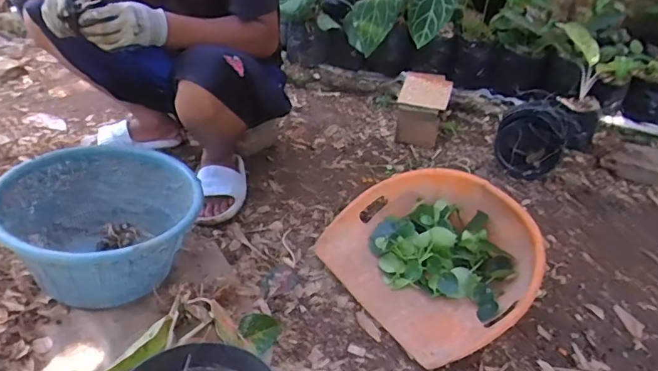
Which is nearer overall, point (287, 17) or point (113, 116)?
point (113, 116)

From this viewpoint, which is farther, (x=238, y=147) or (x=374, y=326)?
(x=238, y=147)

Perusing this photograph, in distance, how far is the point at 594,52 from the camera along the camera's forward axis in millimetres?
1561

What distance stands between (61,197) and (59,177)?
2.28 inches

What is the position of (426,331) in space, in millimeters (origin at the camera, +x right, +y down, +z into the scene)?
(186, 280, 957)

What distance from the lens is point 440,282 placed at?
3.331 ft

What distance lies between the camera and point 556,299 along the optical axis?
1064mm

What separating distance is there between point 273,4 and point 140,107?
492 millimetres

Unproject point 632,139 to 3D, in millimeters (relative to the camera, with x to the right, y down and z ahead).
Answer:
(945, -145, 1571)

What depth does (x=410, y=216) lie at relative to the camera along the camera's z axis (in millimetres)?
1162

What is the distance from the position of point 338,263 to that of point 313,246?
8.0 centimetres

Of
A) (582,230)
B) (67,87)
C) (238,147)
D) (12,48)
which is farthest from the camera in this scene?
(12,48)

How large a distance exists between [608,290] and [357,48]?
3.744 ft

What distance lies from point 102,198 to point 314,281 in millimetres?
562

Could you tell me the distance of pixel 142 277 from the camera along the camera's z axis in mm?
921

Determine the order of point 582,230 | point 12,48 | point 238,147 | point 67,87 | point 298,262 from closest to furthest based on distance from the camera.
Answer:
point 298,262 → point 582,230 → point 238,147 → point 67,87 → point 12,48

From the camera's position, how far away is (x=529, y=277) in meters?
1.000

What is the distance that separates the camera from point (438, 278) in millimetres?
1020

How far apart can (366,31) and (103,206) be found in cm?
108.3

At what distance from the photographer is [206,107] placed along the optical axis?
0.935 m

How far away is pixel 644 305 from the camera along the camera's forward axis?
1.045m

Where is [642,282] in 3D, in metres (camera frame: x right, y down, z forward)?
(0.677, 0.210, 1.090)

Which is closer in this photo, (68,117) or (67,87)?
(68,117)
